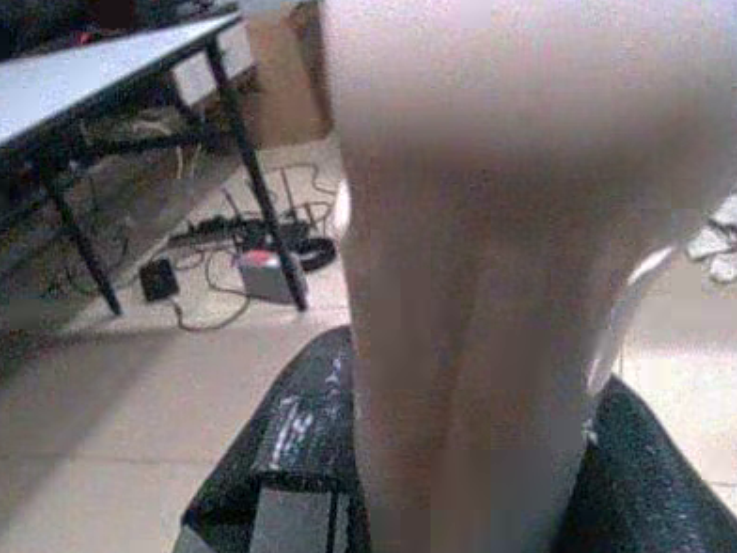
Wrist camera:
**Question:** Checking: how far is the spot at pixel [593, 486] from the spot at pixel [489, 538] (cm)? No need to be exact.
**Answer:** 1

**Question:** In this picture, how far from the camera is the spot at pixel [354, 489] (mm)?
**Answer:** 63

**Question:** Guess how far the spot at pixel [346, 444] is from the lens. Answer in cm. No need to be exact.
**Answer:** 6

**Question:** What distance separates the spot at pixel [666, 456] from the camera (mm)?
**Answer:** 66

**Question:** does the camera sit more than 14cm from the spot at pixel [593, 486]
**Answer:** No

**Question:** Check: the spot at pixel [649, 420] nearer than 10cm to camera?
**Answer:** Yes

